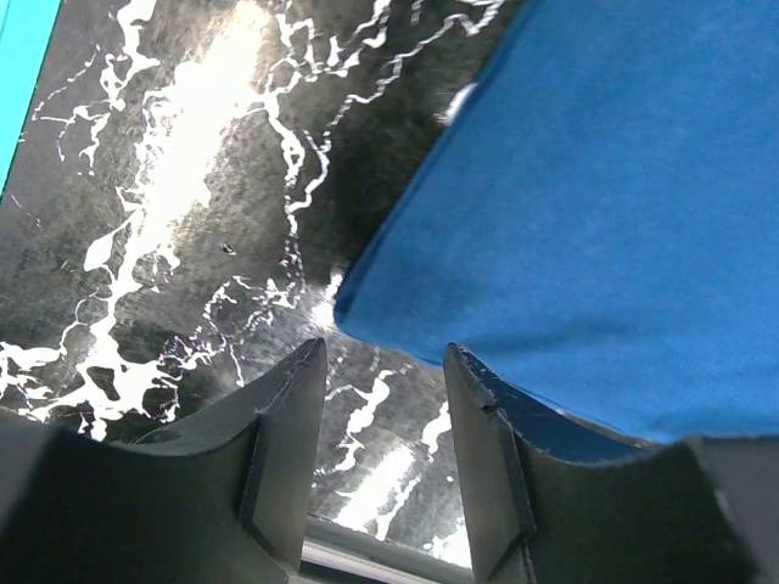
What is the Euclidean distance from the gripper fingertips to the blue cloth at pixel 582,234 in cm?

8.2 centimetres in a straight line.

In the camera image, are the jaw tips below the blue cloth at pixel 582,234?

Yes.

